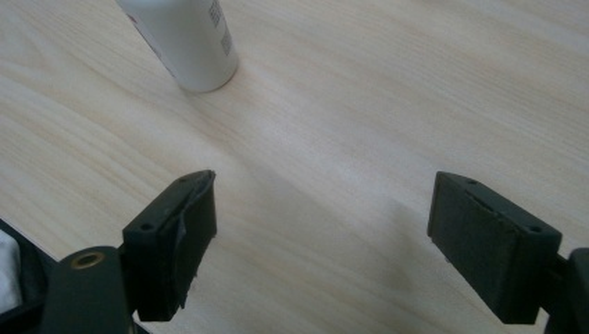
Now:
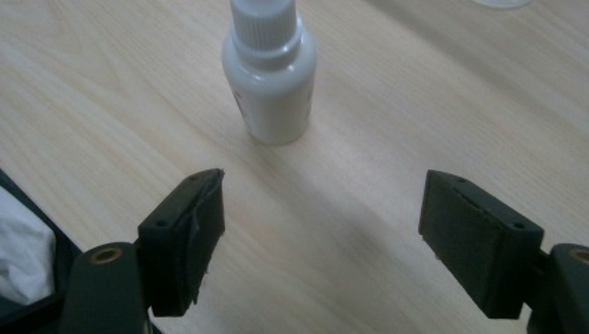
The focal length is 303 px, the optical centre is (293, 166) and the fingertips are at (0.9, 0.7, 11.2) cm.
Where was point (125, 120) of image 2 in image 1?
[52, 95]
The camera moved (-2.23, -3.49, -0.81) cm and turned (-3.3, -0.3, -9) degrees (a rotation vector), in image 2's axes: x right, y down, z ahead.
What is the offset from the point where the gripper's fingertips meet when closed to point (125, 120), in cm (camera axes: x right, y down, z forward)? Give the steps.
Match in image 1: (52, 95)
Lens distortion: small
With the camera's turn undone = (52, 95) rotated by (3.3, 0.3, 9) degrees = (66, 39)
Disparity in y = 39 - 120 = -81 px
Pixels from centre = 39 - 166 = -127 px
Depth = (focal length * move down - pixels from centre * move ahead) / disparity = (303 * (-3.49) - (-127) * (-0.81)) / (-81) = (-1057.47 - 102.87) / (-81) = -1160.34 / (-81) = 14.3 cm
Right of the camera = (x - centre x) * depth / focal length = (125 - 293) * 14.3 / 303 = -7.9 cm
Down from the camera = (y - centre y) * depth / focal length = (120 - 166) * 14.3 / 303 = -2.2 cm
From the fingertips = (right, down, depth) - fingertips = (-7.9, -2.2, 14.3) - (0.9, 0.7, 11.2) = (-8.8, -2.9, 3.1) cm
Would closing now pinch that exact spot? no
